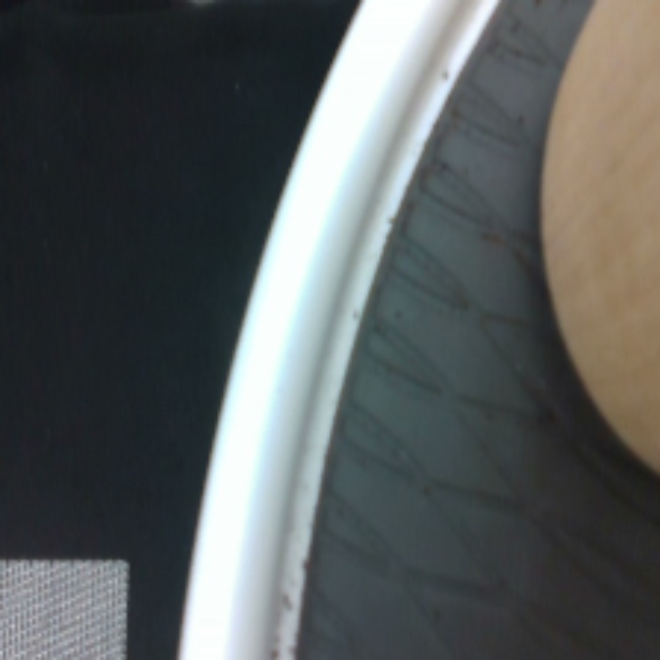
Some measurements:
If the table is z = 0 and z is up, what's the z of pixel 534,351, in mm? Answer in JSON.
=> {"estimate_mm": 176}
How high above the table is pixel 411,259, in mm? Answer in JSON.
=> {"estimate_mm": 177}
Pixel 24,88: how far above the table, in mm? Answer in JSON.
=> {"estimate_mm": 0}
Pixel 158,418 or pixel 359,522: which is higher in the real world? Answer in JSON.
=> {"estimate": "pixel 359,522"}
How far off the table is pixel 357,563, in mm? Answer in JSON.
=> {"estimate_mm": 176}
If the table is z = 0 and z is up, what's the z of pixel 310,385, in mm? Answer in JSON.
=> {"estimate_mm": 181}
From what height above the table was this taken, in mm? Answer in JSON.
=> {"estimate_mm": 293}
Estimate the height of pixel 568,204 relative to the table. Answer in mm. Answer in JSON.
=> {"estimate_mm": 197}
